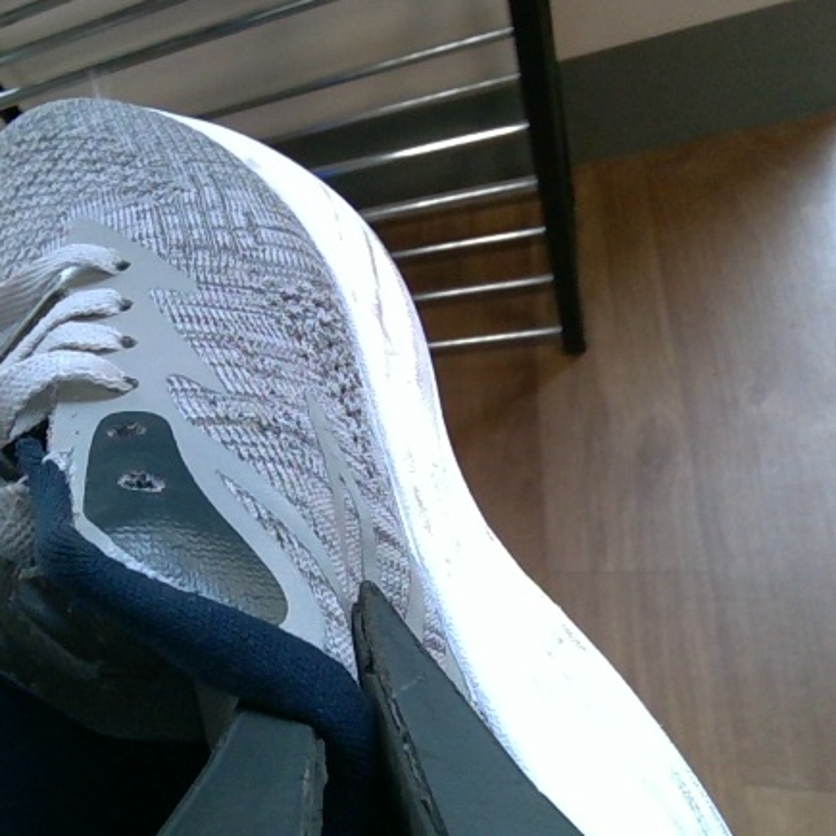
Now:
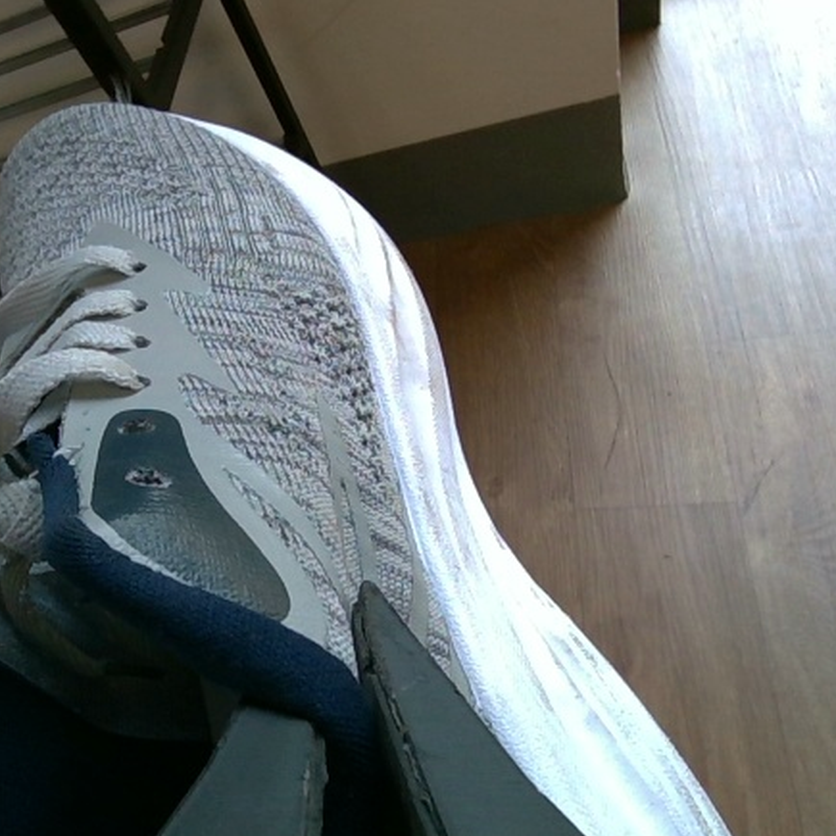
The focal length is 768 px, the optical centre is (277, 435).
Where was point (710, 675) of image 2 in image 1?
[708, 678]
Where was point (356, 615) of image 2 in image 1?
on the gripper
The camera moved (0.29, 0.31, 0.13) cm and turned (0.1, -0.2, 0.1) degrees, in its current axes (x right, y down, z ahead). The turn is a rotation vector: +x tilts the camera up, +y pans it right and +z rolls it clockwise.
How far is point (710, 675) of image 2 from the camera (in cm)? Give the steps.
Same point in image 1: (708, 678)
Lens distortion: small
Without the rotation = (708, 678) rotated by (-0.1, 0.2, -0.1) degrees = (712, 679)
Shift in y = 679 - 675 = 4 px, too small to triangulate
Depth by eye ~ 51.2 cm
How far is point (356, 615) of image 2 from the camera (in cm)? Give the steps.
Same point in image 1: it moves with the camera, so can't triangulate
Depth by eye ~ 8.7 cm
